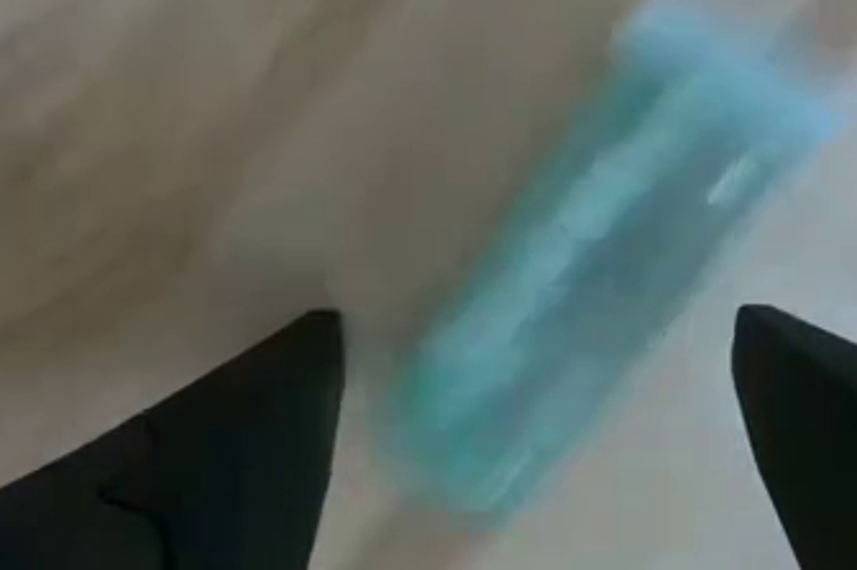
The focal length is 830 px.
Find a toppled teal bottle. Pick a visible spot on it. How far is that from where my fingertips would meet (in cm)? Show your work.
Where the fingertips would meet: pixel (532, 346), depth ≈ 11.0 cm
Toppled teal bottle: pixel (707, 118), depth ≈ 10.9 cm
Ahead = object depth − fingertip depth = 10.9 − 11.0 = -0.1 cm
Right of the fingertips ≈ 2.3 cm
Down from the fingertips ≈ -3.0 cm
Straight-line distance = √(ahead² + right² + down²) = √((-0.1)² + 2.3² + (-3.0)²) = 3.8 cm
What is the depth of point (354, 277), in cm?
10.6
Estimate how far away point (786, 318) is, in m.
0.10
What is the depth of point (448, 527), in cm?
12.2
